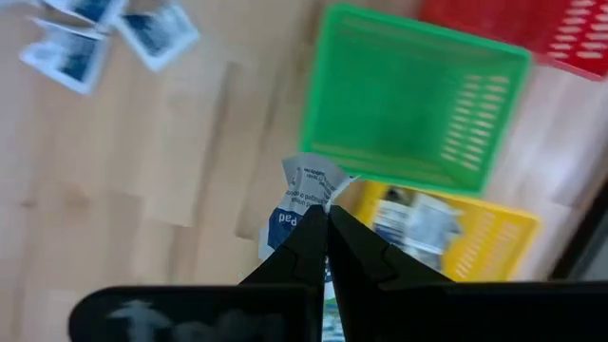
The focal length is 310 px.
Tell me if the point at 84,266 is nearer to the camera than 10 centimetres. No
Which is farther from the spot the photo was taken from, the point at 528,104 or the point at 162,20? The point at 528,104
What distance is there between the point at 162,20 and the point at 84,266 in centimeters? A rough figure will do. About 25 centimetres
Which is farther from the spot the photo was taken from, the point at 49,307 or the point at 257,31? The point at 49,307
